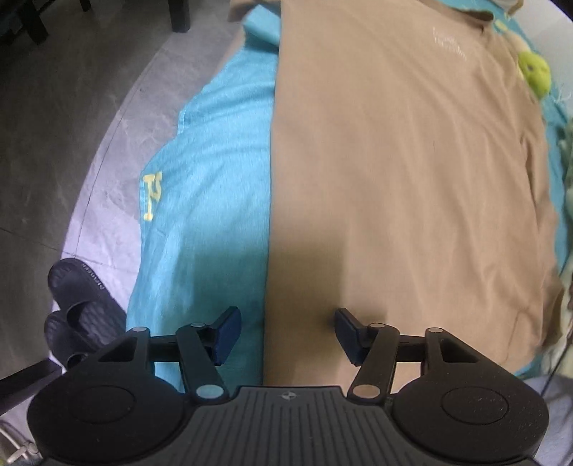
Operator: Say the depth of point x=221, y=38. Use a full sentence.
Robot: Looking through the camera, point x=221, y=38 is about 59.3 cm away.
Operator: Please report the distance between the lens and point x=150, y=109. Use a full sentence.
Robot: Measured from the camera, point x=150, y=109 is 54.1 cm away.
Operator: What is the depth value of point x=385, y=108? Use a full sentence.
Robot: Seen from the camera, point x=385, y=108 lies at a depth of 19.6 cm.
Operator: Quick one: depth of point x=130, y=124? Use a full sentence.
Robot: In this image, the depth of point x=130, y=124 is roughly 52.8 cm.
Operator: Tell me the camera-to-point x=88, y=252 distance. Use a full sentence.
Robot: Point x=88, y=252 has a depth from the camera of 50.1 cm.
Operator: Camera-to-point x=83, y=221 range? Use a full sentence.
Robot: Along the camera's viewing axis, point x=83, y=221 is 49.9 cm out.
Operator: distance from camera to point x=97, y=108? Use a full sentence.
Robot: From where the picture was taken, point x=97, y=108 is about 50.5 cm away.
